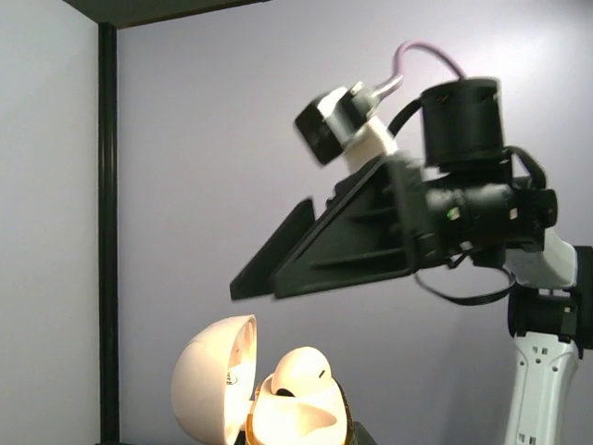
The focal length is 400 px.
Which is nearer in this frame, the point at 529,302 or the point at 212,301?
the point at 529,302

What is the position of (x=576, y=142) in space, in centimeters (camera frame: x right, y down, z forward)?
(46.3, -13.2, 66.1)

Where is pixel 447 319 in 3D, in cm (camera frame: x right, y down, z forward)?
(27.0, 17.3, 71.4)

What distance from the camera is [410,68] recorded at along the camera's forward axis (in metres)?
0.74

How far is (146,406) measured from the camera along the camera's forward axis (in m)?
0.89

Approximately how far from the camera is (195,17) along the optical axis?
2.848ft

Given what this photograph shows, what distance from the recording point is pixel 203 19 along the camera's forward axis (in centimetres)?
86.2

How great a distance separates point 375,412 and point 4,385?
656 mm

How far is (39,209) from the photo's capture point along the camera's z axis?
0.75 m

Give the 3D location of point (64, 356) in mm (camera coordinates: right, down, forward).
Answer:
(-465, 268, 800)

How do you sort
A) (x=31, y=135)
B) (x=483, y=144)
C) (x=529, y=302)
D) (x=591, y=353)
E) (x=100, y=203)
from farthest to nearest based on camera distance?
(x=100, y=203) → (x=31, y=135) → (x=591, y=353) → (x=529, y=302) → (x=483, y=144)

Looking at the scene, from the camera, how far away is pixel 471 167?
0.29 meters

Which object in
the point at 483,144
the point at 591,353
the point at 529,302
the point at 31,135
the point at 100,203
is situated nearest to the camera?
the point at 483,144

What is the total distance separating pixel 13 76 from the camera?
0.71 m

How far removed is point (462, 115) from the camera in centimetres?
27.9

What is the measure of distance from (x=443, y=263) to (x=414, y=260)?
1.31 inches

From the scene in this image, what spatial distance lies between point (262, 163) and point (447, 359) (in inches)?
19.96

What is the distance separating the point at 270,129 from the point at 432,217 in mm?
630

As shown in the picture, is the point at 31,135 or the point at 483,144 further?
the point at 31,135

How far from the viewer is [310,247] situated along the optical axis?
8.24 inches

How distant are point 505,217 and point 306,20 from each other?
65.9 centimetres

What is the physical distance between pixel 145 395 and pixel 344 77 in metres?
0.80

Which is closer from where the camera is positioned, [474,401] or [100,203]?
[474,401]
